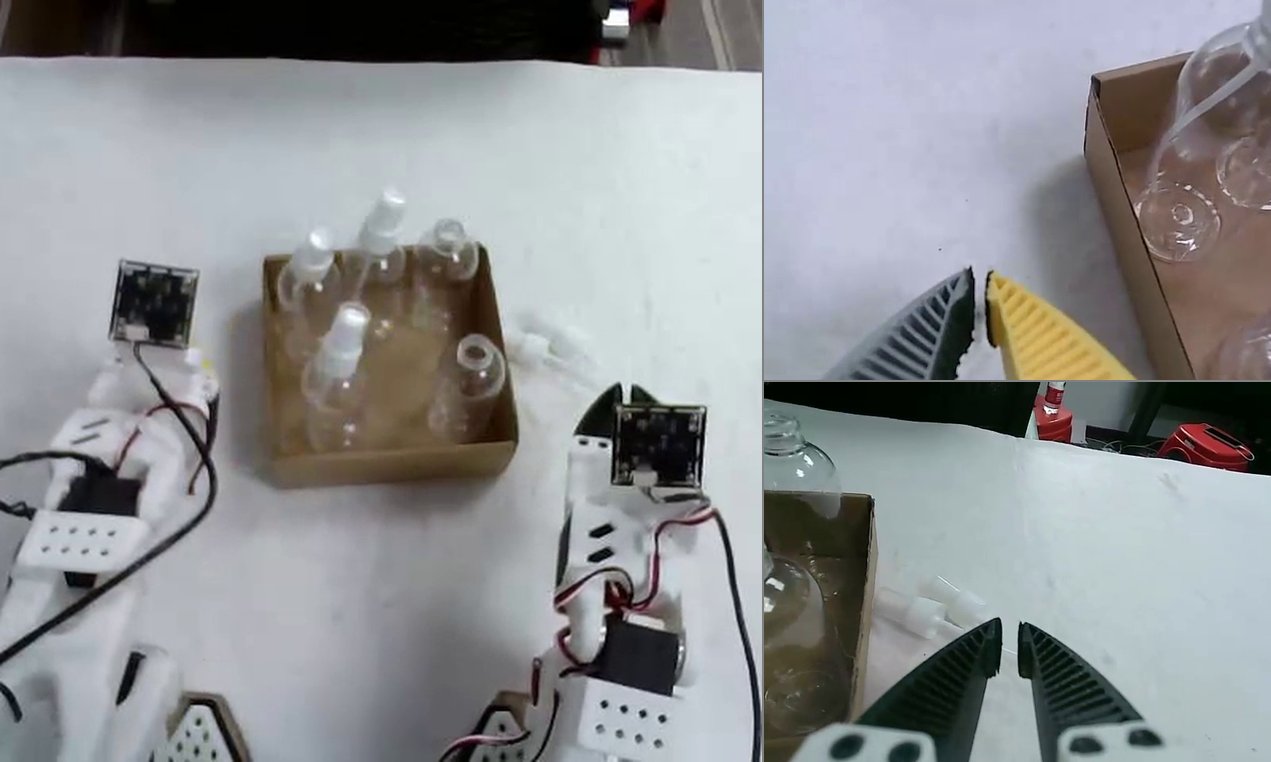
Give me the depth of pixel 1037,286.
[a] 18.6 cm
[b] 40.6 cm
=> a
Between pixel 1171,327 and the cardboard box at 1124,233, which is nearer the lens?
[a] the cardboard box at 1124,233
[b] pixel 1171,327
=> b
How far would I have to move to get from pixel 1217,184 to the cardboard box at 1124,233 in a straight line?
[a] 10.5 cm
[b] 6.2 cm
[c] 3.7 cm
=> b
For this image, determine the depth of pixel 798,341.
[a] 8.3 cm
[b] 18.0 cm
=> b
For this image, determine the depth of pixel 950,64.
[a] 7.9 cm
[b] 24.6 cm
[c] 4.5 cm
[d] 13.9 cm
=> b
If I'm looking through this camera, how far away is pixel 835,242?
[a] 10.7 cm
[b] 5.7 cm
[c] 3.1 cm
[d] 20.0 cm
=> d
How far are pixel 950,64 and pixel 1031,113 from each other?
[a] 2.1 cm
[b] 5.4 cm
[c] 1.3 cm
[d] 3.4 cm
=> b
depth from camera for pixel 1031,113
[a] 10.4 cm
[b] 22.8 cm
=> b
